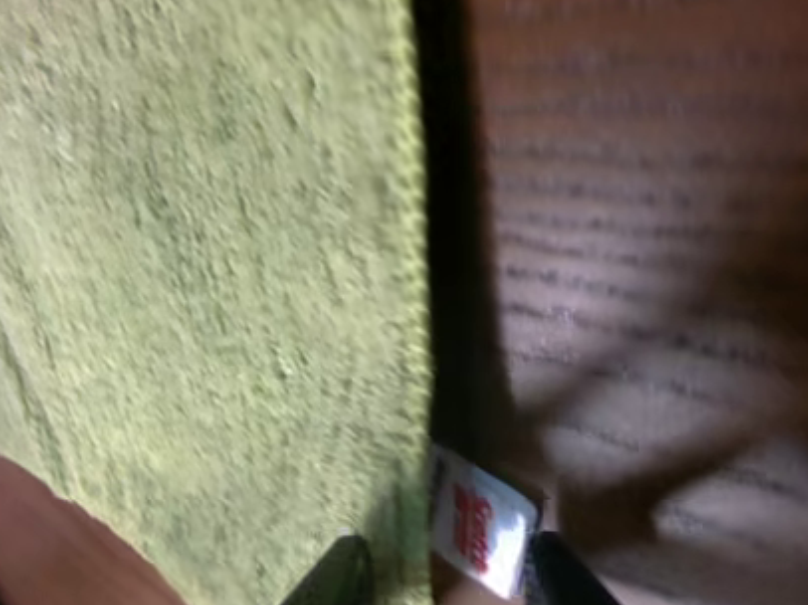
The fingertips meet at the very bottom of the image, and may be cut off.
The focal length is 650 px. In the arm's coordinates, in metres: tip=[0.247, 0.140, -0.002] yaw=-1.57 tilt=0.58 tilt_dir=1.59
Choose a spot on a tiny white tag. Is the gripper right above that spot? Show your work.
Tiny white tag: at (484, 516)
Going straight down, the gripper lands at: (481, 536)
Offset right in the image ≈ 0.000 m
Offset up in the image ≈ 0.005 m
Image right, in the arm's axes = (cos(yaw), sin(yaw)) = (cos(-1.57), sin(-1.57)) = (0.001, -1.000)
Image up, in the arm's axes = (-sin(yaw), cos(yaw)) = (1.000, 0.001)
Move = offset right · image right + offset up · image up = 0.000 · (0.001, -1.000) + 0.005 · (1.000, 0.001) = (0.005, 0.000) m
New position = tip + move = (0.247, 0.140) + (0.005, 0.000) = (0.252, 0.140) m
Length of the move = √(0.005² + 0.000²) = 0.005 m
Lined up (within 0.02 m)? 0.005 < 0.02, so yes
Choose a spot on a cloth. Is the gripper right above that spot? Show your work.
Cloth: at (118, 168)
Going straight down, the gripper lands at: (481, 536)
Offset right in the image ≈ -0.077 m
Offset up in the image ≈ 0.052 m
Image right, in the arm's axes = (cos(yaw), sin(yaw)) = (cos(-1.57), sin(-1.57)) = (0.001, -1.000)
Image up, in the arm's axes = (-sin(yaw), cos(yaw)) = (1.000, 0.001)
Move = offset right · image right + offset up · image up = -0.077 · (0.001, -1.000) + 0.052 · (1.000, 0.001) = (0.052, 0.077) m
New position = tip + move = (0.247, 0.140) + (0.052, 0.077) = (0.299, 0.217) m
Length of the move = √(0.052² + 0.077²) = 0.093 m
Lined up (within 0.02 m)? 0.093 ≥ 0.02, so no
